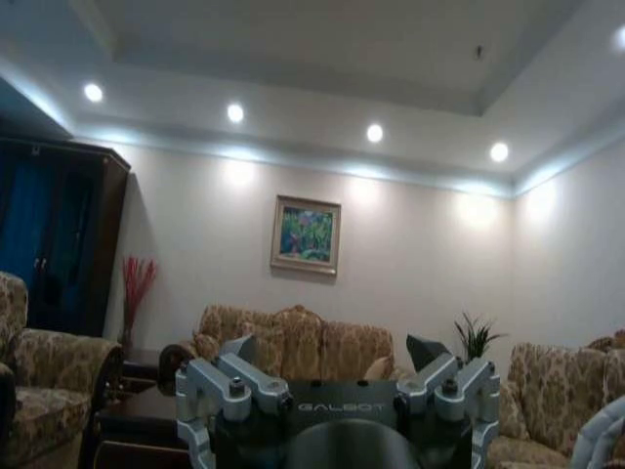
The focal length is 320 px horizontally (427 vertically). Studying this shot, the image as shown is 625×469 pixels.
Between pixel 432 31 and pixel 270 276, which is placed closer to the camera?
pixel 432 31

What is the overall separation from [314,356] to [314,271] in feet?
2.525

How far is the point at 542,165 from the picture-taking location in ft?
11.466

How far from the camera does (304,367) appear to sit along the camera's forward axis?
319.3cm

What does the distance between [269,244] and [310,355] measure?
1.095 meters

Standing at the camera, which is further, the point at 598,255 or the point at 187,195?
the point at 187,195

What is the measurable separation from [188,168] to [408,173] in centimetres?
271.9

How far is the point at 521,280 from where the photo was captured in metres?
3.627

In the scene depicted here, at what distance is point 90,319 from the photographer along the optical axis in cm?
332.2

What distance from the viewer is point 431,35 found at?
7.977ft

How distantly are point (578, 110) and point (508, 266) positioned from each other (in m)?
1.503

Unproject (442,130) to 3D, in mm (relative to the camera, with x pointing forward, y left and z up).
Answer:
(3304, -1334, 872)

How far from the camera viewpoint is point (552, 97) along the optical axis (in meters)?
2.710

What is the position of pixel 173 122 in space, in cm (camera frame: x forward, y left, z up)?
(379.5, 173.4, 107.4)

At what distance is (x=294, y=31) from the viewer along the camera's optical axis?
8.382 ft

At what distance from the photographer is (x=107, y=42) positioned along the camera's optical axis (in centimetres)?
277.7

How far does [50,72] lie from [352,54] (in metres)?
3.067

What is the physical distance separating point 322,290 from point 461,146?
2.002m

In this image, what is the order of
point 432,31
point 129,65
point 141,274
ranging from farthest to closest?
point 141,274, point 129,65, point 432,31

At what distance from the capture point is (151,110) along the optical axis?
142.60 inches

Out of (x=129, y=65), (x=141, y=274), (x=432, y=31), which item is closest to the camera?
(x=432, y=31)

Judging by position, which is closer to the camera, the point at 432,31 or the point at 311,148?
the point at 432,31

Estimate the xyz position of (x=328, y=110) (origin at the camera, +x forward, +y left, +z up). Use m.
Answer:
(3.243, -0.127, 1.004)
